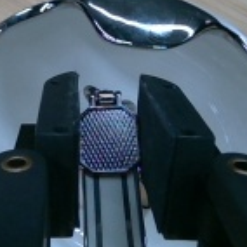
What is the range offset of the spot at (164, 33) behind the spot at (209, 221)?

The extra depth of the spot at (164, 33) over the spot at (209, 221) is 5.0 cm.

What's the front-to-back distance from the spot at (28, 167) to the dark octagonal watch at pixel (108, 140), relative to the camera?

The extra depth of the dark octagonal watch at pixel (108, 140) over the spot at (28, 167) is 3.3 cm.

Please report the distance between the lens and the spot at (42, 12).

The photo places the spot at (42, 12) at a depth of 14.1 cm.

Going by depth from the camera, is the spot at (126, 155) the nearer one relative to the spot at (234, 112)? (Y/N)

Y

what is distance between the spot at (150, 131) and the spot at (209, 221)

The spot at (209, 221) lies at a distance from the spot at (150, 131) of about 2.5 cm.

